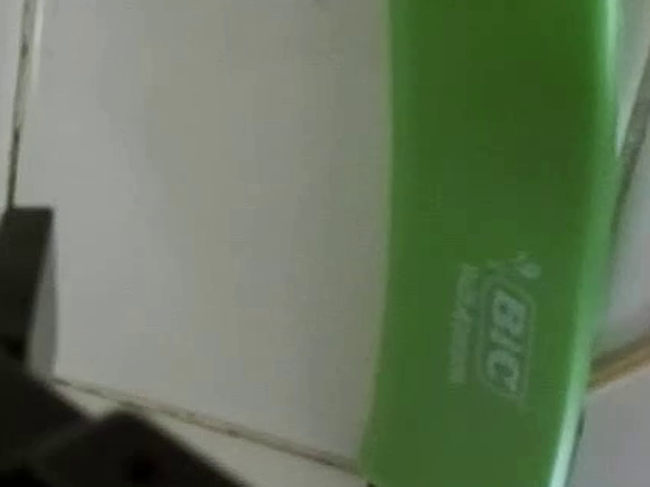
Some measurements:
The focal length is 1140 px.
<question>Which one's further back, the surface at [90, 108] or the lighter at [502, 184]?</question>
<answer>the surface at [90, 108]</answer>
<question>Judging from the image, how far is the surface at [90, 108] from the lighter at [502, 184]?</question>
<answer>3.2 inches</answer>
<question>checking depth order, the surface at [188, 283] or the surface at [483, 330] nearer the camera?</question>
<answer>the surface at [483, 330]</answer>
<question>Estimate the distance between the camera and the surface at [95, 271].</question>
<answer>9.3 inches</answer>
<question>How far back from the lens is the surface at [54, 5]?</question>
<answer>8.4 inches</answer>
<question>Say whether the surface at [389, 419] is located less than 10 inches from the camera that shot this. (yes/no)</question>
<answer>yes</answer>
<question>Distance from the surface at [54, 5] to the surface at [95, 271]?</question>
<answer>2.3 inches</answer>
